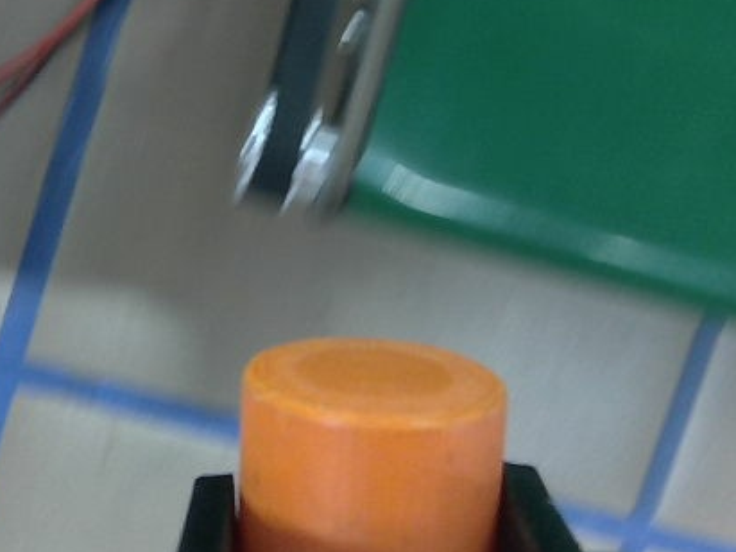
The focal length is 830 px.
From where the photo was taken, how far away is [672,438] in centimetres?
32.7

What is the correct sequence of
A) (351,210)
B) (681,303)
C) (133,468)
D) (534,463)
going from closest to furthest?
(351,210)
(681,303)
(133,468)
(534,463)

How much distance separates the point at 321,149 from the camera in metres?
0.225

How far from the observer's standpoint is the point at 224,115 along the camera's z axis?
267mm

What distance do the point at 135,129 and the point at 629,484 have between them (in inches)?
8.74

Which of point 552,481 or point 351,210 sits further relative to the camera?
point 552,481

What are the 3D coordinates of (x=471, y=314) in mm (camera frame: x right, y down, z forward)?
(35, 13, 286)

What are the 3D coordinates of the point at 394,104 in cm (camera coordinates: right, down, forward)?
(0.7, -4.5, 21.5)

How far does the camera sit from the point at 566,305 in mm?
299

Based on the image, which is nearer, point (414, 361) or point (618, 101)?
point (414, 361)

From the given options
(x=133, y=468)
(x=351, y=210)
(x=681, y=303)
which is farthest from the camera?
(x=133, y=468)

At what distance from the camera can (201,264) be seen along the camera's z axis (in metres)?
0.270

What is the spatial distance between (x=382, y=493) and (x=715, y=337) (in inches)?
9.38

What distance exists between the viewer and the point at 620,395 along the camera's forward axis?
315 millimetres

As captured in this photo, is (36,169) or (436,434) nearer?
(436,434)

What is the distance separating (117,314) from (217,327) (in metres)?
0.033

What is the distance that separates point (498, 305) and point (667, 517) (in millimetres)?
115

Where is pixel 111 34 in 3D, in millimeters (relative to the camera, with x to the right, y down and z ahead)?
(-83, -78, 259)

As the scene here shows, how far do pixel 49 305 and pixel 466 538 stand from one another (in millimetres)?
183

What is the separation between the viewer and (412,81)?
0.215m

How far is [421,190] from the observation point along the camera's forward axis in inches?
8.62

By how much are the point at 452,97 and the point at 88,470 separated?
0.172 m

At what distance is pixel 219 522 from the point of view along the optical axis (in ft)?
0.431
